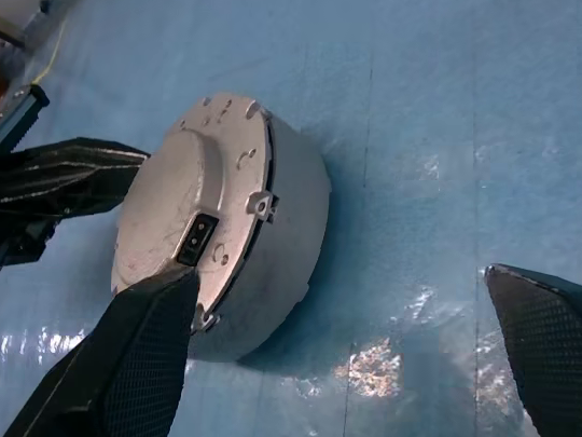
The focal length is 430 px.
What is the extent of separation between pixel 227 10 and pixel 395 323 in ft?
0.782

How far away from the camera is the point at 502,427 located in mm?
102

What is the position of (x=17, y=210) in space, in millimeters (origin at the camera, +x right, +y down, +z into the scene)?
(-116, -3, 181)

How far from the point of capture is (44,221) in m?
0.204

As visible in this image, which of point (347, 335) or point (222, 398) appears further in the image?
point (222, 398)

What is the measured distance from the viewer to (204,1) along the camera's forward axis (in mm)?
312

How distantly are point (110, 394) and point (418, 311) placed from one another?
92mm

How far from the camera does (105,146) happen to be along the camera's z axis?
0.176m

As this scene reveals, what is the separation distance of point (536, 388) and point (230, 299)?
0.261ft

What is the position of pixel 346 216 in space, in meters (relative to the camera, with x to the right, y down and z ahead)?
(0.021, -0.001, 0.158)

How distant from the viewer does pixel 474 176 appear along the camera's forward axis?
0.421ft

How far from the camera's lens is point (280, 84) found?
218 mm

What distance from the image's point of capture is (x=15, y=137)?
20.1 centimetres

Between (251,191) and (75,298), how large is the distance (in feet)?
0.726

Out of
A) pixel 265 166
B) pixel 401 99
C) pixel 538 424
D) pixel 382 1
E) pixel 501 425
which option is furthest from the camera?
pixel 382 1

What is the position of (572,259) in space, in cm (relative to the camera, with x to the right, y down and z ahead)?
(7.0, 1.0, 10.3)

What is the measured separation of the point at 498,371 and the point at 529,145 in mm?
63

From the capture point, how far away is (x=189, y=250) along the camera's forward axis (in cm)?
13.1

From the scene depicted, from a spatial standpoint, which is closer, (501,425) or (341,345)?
(501,425)

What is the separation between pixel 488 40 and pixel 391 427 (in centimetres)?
12.7

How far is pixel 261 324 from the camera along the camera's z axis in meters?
0.138

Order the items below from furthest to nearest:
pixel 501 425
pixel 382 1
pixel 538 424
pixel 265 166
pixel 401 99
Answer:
pixel 382 1 → pixel 401 99 → pixel 265 166 → pixel 501 425 → pixel 538 424

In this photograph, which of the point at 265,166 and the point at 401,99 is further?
the point at 401,99
